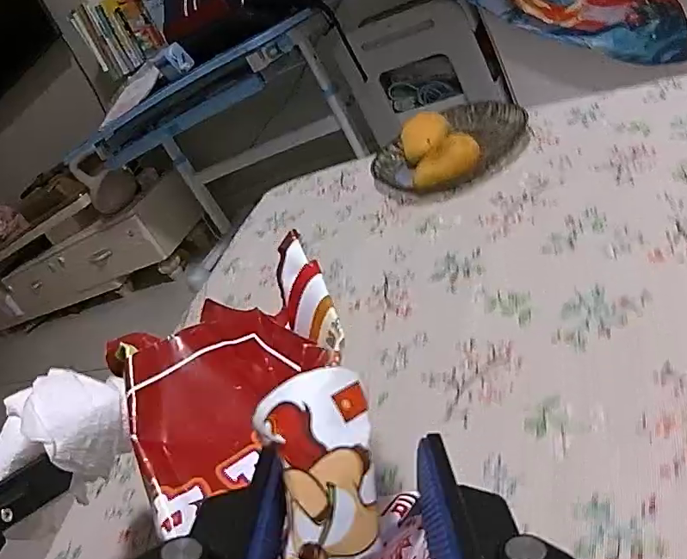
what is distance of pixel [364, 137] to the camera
145.1 centimetres
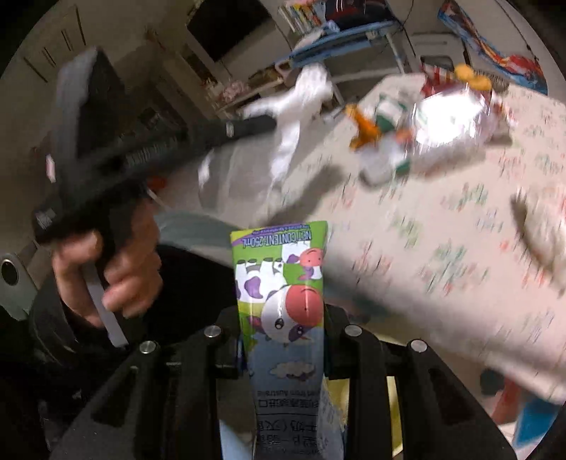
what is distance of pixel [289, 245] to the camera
8.1 centimetres
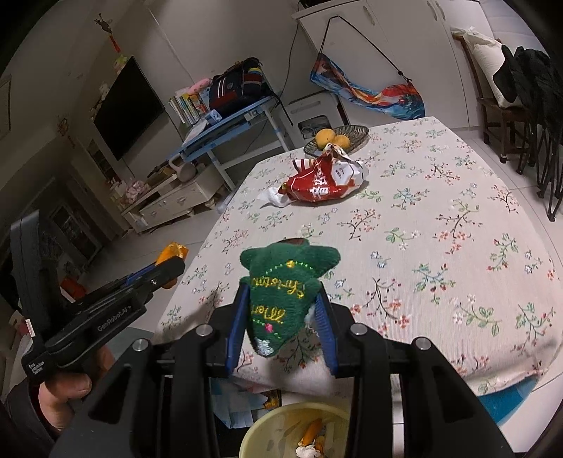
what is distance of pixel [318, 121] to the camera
114.6 centimetres
